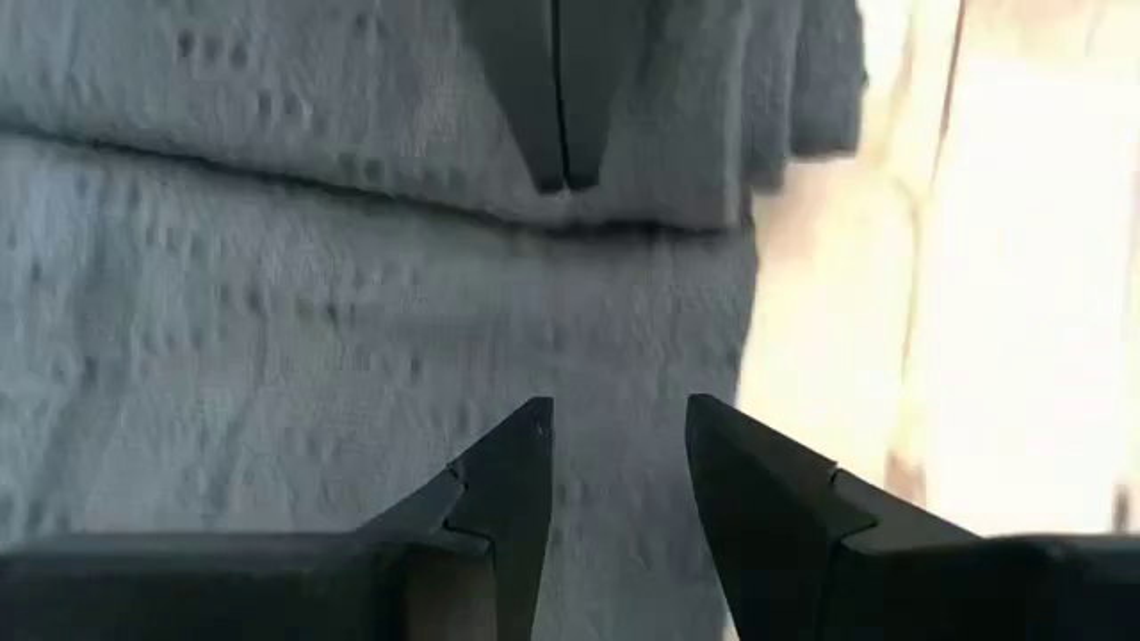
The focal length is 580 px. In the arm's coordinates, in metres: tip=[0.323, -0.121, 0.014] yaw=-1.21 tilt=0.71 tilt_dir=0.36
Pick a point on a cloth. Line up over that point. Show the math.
Cloth: at (317, 89)
Going straight down, the gripper lands at: (622, 440)
Error right in the picture ≈ -0.066 m
Error up in the picture ≈ 0.073 m
Picture right, in the arm's axes = (cos(yaw), sin(yaw)) = (cos(-1.21), sin(-1.21)) = (0.353, -0.936)
Picture up, in the arm's axes = (-sin(yaw), cos(yaw)) = (0.936, 0.353)
Move = error right × picture right + error up × picture up = -0.066 × (0.353, -0.936) + 0.073 × (0.936, 0.353) = (0.045, 0.088) m
Target = tip + move = (0.323, -0.121) + (0.045, 0.088) = (0.368, -0.033) m
Distance to move = √(0.045² + 0.088²) = 0.099 m
Lined up to begin with (within 0.02 m)? 0.099 ≥ 0.02, so no
